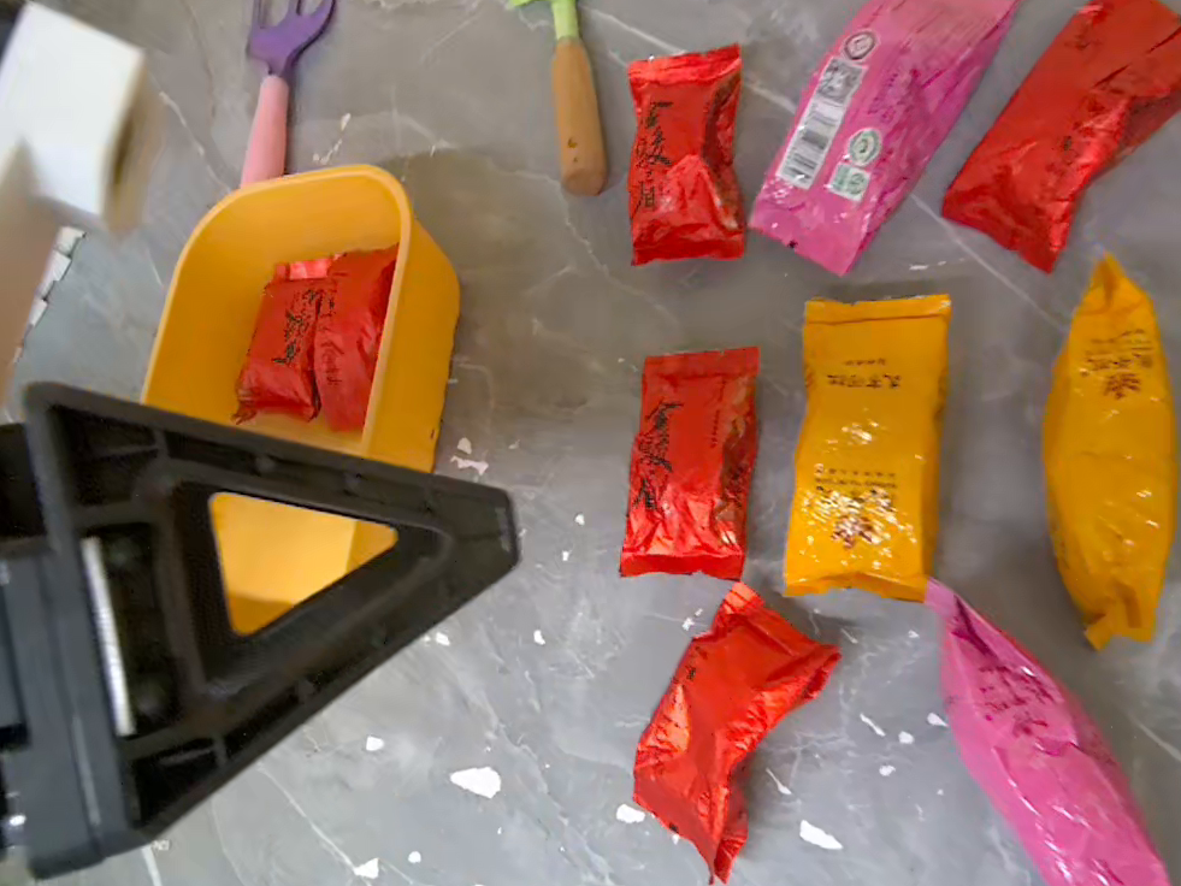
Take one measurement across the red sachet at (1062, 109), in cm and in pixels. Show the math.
Actual size ≈ 4.7 cm
Opposite edges: (1025, 79), (1121, 159)
Apparent size = √((1121 − 1025)² + (159 − 79)²) = 125 px
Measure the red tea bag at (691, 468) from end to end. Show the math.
Actual size ≈ 9.5 cm
Opposite edges: (681, 573), (703, 352)
Apparent size = √((703 − 681)² + (573 − 352)²) = 222 px
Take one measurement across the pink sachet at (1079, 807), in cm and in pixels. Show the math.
Actual size ≈ 3.5 cm
Opposite edges: (1023, 844), (1125, 777)
Apparent size = √((1125 − 1023)² + (844 − 777)²) = 122 px
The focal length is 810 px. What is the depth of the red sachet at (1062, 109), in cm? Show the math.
Distance from the camera = focal length × actual size / apparent size = 810 × 4.7 / 125 = 30.5 cm
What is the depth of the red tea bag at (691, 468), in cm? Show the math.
Distance from the camera = focal length × actual size / apparent size = 810 × 9.5 / 222 = 34.7 cm
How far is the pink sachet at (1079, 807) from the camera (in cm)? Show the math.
Distance from the camera = focal length × actual size / apparent size = 810 × 3.5 / 122 = 23.2 cm
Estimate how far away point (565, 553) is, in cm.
38.5
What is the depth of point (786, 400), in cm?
36.1
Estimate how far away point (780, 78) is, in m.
0.40
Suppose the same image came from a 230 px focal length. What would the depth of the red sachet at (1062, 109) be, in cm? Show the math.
Distance from the camera = focal length × actual size / apparent size = 230 × 4.7 / 125 = 8.6 cm
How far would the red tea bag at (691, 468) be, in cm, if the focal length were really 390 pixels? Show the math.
Distance from the camera = focal length × actual size / apparent size = 390 × 9.5 / 222 = 16.7 cm
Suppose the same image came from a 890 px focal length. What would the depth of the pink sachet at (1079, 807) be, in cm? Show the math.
Distance from the camera = focal length × actual size / apparent size = 890 × 3.5 / 122 = 25.5 cm
